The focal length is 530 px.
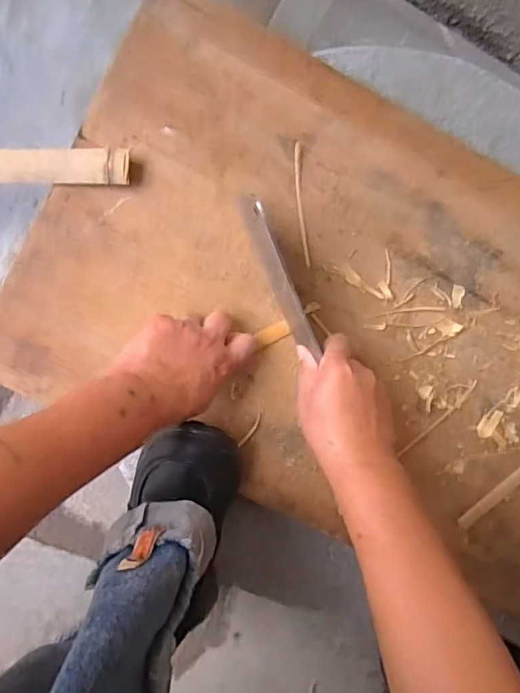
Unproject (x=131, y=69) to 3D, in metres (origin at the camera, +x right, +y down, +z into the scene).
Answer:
(-0.119, -0.256, 0.487)

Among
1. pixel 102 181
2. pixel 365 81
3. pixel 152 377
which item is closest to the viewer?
pixel 152 377

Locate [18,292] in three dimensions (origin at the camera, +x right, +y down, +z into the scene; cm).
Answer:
(-22.1, -5.0, 48.5)

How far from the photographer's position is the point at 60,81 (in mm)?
600

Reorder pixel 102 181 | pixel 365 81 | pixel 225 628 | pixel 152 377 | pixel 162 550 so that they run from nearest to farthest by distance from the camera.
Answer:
pixel 162 550, pixel 152 377, pixel 102 181, pixel 365 81, pixel 225 628

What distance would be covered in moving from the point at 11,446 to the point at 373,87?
46.6 centimetres

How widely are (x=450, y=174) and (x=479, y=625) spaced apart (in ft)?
1.309

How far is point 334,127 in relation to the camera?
1.671 feet

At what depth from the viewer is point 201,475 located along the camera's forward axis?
456 mm

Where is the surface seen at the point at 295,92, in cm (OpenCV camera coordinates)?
(3.3, -24.3, 50.2)

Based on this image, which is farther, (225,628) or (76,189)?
(225,628)

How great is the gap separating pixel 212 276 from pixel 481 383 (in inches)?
11.60

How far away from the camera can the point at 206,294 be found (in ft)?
1.663

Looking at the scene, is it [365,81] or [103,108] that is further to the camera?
[365,81]

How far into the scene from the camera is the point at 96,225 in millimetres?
492

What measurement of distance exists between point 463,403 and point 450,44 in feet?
1.361

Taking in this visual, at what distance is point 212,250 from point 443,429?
0.293m

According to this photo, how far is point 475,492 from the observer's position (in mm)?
543

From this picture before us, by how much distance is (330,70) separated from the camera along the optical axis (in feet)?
1.668

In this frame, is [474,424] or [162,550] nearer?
[162,550]

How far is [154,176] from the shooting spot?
49.6 centimetres

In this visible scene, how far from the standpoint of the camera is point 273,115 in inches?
19.81

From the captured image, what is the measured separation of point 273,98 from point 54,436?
0.367 meters
